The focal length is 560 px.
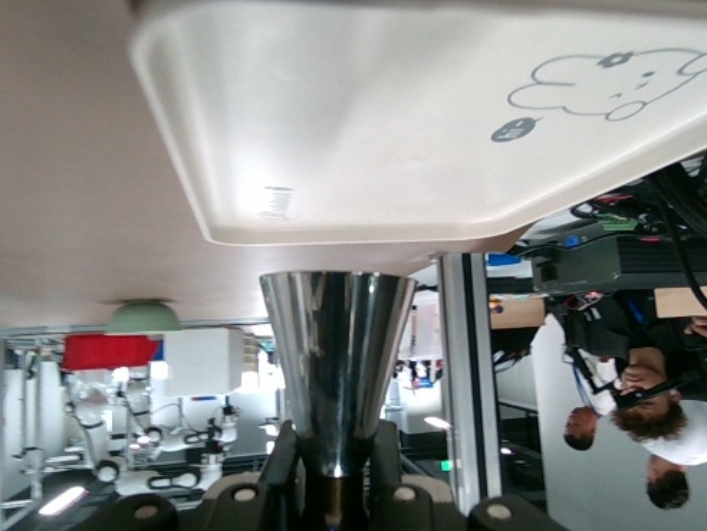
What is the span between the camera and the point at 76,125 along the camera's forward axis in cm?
21.6

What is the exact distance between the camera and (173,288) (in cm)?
80.8

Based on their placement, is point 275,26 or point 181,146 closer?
point 275,26

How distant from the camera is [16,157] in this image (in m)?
0.246

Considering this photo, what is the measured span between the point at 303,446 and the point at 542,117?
0.166 m

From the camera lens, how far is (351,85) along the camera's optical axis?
187 mm

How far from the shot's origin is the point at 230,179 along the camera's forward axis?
0.289 meters

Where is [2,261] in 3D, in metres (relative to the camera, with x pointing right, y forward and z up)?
(-0.316, 0.509, 0.004)

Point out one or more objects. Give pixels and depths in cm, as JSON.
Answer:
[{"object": "cup", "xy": [336, 344], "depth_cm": 12.6}]

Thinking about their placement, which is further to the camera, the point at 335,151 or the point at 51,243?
the point at 51,243

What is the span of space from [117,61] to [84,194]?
161mm

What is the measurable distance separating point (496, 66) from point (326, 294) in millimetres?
103

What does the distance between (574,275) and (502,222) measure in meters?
0.158

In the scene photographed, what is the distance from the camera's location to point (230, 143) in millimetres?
236

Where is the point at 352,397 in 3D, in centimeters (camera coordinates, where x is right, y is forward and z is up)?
(0.0, 12.9, -3.0)

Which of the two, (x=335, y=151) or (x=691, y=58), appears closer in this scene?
(x=691, y=58)

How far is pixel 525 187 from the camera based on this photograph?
0.338 meters

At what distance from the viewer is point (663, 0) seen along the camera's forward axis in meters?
0.144
